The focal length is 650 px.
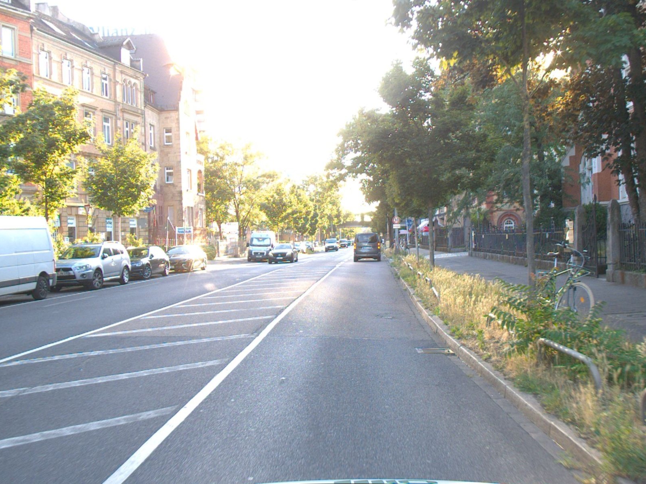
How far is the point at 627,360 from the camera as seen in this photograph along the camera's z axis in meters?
5.52

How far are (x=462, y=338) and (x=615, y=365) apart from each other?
13.8ft

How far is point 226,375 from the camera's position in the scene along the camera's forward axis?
24.9 feet

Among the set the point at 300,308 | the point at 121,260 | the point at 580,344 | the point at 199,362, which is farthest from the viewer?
the point at 121,260

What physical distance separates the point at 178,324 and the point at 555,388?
8022mm

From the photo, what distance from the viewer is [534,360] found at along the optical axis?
6.82m

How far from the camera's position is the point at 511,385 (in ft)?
22.0

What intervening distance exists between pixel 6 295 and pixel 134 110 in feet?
135

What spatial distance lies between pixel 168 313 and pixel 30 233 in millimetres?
7942

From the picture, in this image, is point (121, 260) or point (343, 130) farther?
point (343, 130)

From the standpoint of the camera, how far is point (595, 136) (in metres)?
14.0

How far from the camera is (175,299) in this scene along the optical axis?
17.9 meters

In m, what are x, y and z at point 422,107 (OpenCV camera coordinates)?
(3.05, -3.95, 19.90)

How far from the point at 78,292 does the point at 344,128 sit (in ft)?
110

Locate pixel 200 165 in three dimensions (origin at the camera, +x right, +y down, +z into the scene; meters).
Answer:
(-12.88, -7.71, 69.53)

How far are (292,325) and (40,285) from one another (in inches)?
463

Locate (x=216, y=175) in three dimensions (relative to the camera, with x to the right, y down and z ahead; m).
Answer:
(-12.87, -7.70, 79.37)

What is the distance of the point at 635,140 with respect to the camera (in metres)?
13.8

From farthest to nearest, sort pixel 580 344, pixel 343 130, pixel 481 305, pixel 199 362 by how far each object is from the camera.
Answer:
1. pixel 343 130
2. pixel 481 305
3. pixel 199 362
4. pixel 580 344

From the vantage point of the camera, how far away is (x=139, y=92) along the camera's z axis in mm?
57686

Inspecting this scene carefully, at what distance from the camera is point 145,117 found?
59102 mm

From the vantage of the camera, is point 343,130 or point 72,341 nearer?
point 72,341

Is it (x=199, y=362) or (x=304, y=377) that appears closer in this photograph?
(x=304, y=377)
